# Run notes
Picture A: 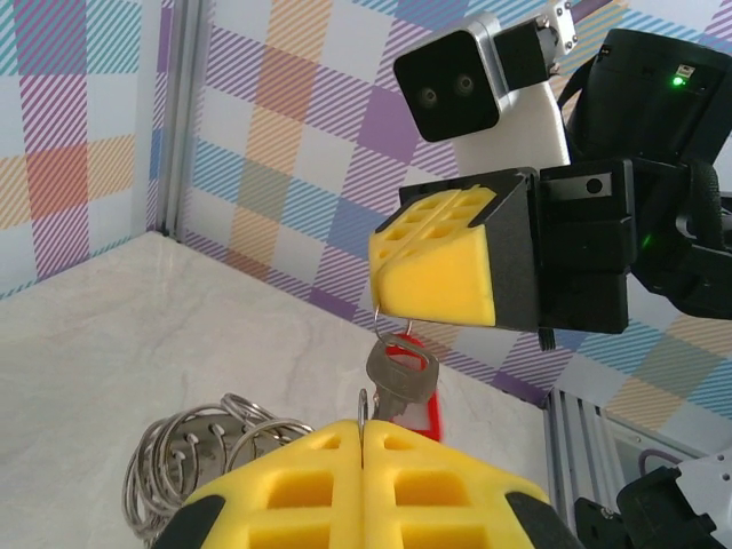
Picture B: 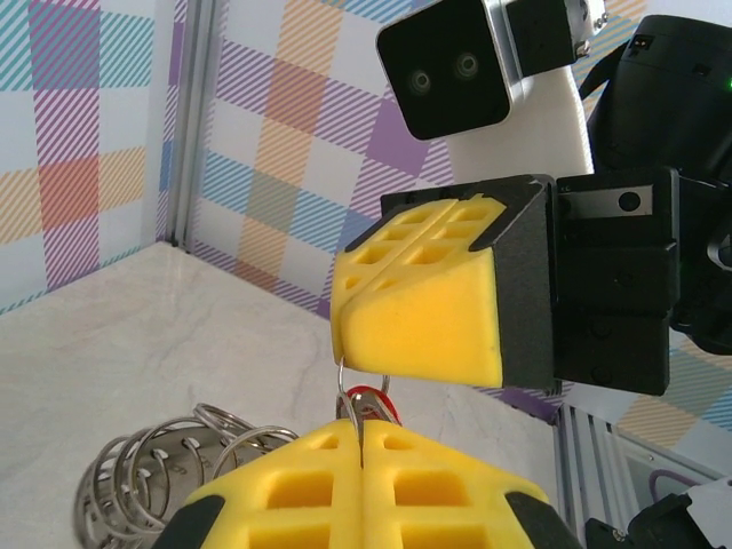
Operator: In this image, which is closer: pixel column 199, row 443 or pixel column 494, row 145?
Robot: Pixel column 494, row 145, by the look of it.
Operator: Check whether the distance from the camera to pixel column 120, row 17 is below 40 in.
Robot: yes
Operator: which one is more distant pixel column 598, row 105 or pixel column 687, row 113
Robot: Pixel column 598, row 105 is further.
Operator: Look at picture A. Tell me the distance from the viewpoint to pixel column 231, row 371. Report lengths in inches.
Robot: Close to 22.1 in.
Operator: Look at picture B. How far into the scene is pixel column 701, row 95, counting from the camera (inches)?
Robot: About 6.7 in.
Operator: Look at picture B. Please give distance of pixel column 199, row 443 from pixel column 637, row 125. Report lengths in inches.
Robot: It comes to 17.0 in.
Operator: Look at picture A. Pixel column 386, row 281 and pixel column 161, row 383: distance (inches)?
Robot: 17.9 in
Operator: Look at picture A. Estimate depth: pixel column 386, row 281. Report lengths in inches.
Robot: Roughly 5.7 in from the viewpoint.
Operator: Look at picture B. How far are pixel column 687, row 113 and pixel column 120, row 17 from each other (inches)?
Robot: 24.7 in
